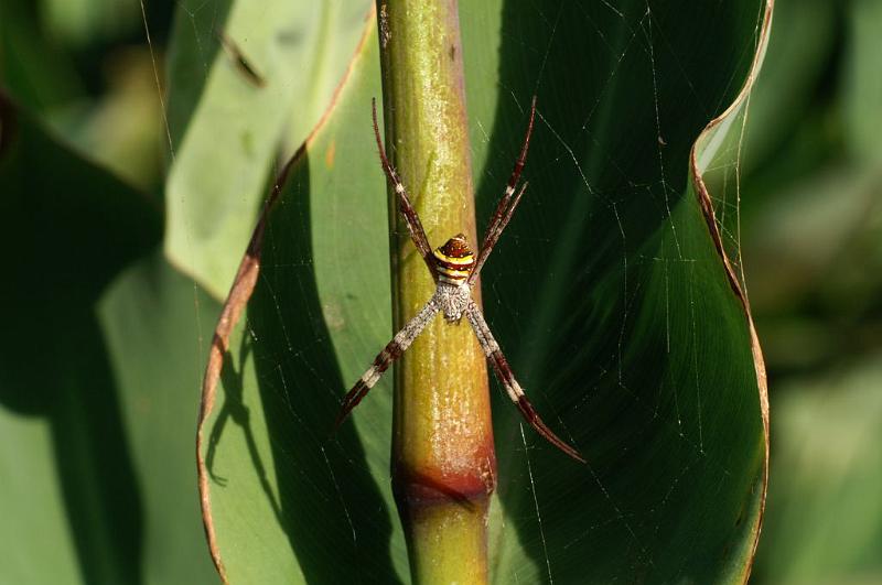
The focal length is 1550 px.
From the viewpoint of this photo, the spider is 0.167 metres away.
